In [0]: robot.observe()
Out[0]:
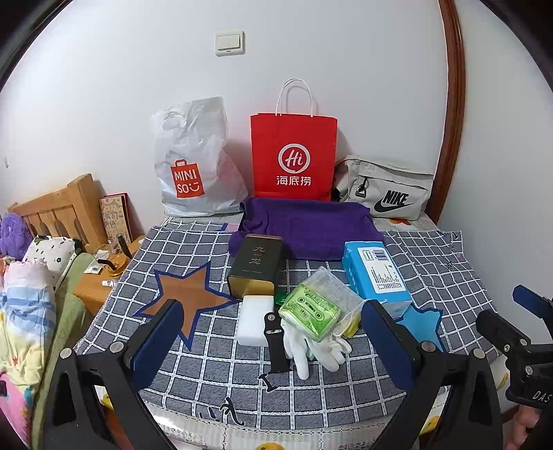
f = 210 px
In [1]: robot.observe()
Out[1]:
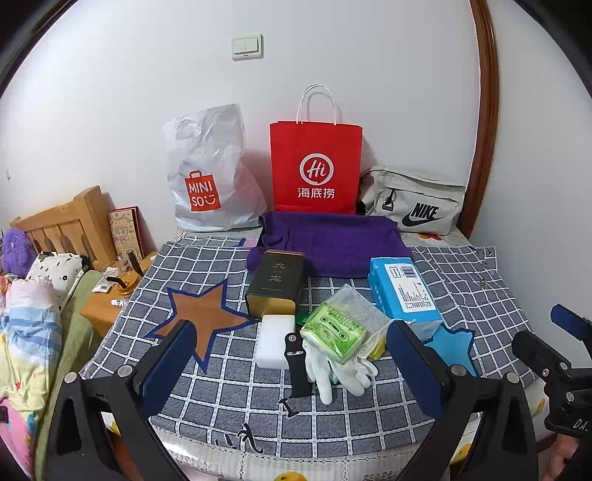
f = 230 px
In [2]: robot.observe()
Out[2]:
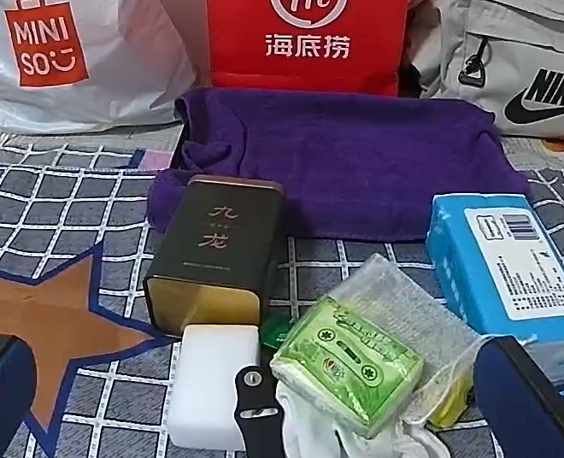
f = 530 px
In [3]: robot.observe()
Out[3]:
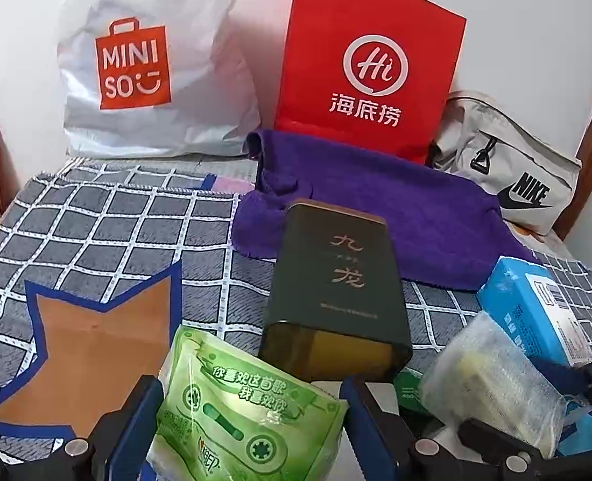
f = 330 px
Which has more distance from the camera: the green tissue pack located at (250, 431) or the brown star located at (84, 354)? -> the brown star
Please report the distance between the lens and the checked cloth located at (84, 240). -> ~25.0 cm
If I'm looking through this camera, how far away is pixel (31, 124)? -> ~46.3 cm
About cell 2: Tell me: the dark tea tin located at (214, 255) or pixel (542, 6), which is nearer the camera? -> the dark tea tin located at (214, 255)
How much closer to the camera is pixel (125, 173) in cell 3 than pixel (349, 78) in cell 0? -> 15.7 cm
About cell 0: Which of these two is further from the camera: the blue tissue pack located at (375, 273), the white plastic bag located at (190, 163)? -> the white plastic bag
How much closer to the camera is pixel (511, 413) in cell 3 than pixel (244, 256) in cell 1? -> 36.1 cm
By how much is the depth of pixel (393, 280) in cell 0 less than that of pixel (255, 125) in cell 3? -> 9.8 cm
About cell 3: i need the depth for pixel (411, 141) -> ~44.5 cm
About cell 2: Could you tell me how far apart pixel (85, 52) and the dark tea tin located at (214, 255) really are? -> ~28.3 cm
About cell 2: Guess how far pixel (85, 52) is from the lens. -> ~48.5 cm
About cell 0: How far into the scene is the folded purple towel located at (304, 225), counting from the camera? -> ~55.3 cm
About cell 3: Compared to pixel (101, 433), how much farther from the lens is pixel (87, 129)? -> ~27.4 cm
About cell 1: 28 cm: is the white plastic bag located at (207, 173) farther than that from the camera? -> yes
